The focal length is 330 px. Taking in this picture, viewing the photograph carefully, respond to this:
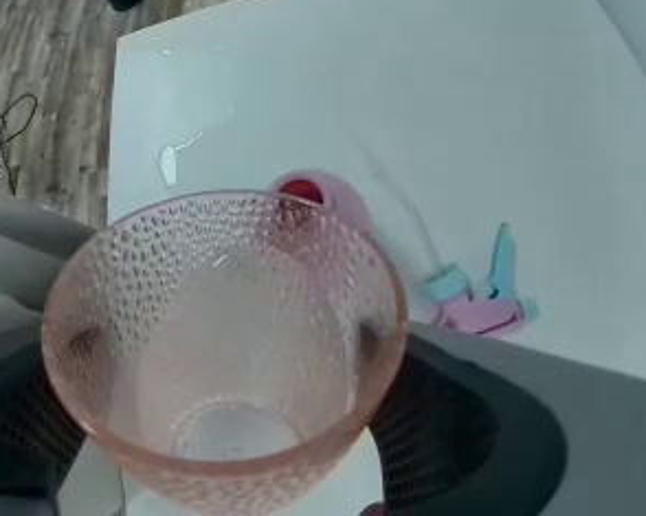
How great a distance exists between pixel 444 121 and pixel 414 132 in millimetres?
32

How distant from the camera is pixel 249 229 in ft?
0.314

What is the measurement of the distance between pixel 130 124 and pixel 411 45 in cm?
32.3

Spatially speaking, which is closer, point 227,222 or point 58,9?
point 227,222

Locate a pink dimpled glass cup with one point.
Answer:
(227, 352)

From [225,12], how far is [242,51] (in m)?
0.074

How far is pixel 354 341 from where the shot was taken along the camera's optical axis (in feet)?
0.316

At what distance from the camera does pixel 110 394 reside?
0.086m

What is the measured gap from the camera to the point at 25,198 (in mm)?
1159

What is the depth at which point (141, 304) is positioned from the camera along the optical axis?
9.1cm

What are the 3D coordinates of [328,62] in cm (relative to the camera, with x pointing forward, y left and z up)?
(30.6, -1.4, 19.6)

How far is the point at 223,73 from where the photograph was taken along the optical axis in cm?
30.9

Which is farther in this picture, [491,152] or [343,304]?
[491,152]

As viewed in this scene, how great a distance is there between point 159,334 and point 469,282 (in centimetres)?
25.2

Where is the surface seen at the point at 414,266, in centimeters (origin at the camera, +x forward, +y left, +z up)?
(28.8, -7.5, -0.8)

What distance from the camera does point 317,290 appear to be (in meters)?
0.101

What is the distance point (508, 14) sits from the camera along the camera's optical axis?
11.94 inches

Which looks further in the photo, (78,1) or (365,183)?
(78,1)
